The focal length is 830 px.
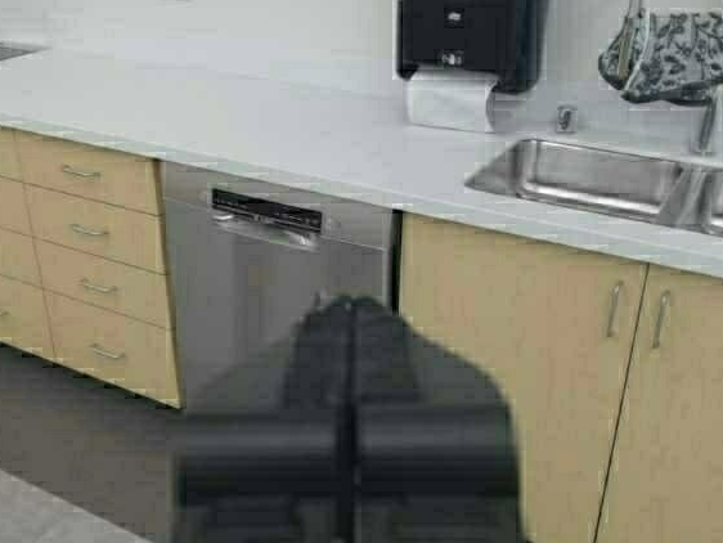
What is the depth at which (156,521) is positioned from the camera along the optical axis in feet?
5.74

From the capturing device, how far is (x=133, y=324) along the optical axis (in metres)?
1.90

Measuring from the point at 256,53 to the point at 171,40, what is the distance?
275 millimetres

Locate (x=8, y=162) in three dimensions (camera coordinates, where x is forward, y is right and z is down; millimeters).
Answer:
(1902, -803, -248)

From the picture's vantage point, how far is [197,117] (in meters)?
1.77

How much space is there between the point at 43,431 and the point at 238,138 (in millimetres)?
910

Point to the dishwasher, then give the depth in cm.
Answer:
(275, 285), 161.1 cm

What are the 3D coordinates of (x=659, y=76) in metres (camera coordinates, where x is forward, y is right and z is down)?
(1.459, 0.532, -0.349)

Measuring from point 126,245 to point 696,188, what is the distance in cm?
116.0

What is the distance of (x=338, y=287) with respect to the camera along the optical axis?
1528mm

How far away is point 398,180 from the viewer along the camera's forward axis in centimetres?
143.3

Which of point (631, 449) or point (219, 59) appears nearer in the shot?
point (631, 449)

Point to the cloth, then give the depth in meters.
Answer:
(678, 54), 1.446 meters

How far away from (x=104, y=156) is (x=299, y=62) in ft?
1.77

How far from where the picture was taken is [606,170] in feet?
5.29

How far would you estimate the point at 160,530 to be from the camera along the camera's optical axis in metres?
1.73

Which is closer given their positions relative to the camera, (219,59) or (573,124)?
(573,124)

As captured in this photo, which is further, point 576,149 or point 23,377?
point 23,377

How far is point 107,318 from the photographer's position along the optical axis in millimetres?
1937
